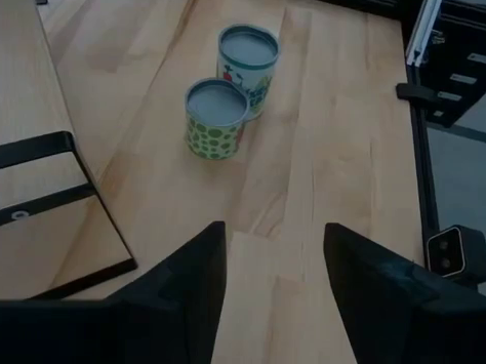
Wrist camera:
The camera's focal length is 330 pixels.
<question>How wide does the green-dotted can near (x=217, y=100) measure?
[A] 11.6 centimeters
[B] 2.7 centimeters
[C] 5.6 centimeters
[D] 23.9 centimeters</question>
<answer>C</answer>
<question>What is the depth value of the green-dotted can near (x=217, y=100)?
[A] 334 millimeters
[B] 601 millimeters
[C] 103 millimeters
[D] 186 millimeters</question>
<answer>A</answer>
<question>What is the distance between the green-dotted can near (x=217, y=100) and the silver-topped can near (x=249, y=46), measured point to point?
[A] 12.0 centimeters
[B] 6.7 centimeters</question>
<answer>B</answer>
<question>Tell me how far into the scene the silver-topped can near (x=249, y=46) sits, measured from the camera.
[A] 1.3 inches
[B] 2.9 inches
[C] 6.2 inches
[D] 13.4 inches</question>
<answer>D</answer>
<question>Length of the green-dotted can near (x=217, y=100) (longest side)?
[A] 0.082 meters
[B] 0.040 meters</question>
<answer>A</answer>
